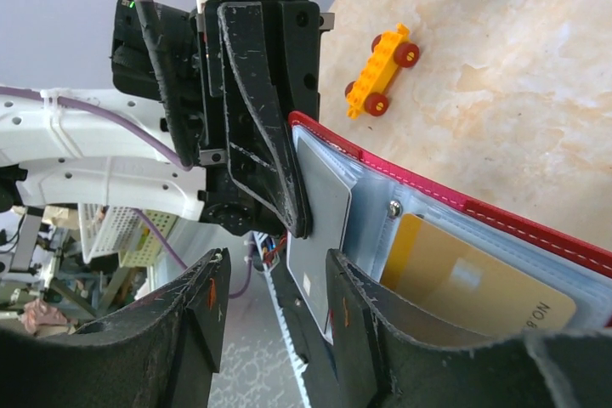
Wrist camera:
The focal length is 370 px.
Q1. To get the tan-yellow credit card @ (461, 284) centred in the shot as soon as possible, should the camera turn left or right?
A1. Right

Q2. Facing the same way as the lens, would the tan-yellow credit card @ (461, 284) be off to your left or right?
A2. Right

